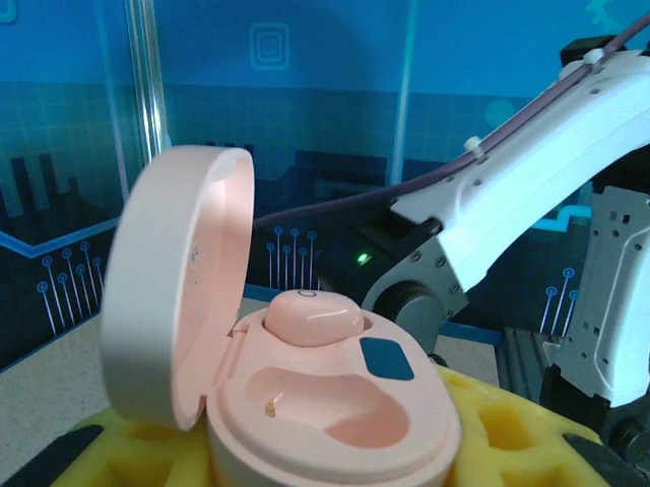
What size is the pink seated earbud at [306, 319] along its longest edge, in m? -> 0.021 m.
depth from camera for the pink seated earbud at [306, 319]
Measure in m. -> 0.079 m.
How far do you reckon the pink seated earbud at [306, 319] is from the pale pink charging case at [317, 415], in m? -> 0.021 m.
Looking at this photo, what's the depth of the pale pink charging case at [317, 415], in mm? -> 63 mm.
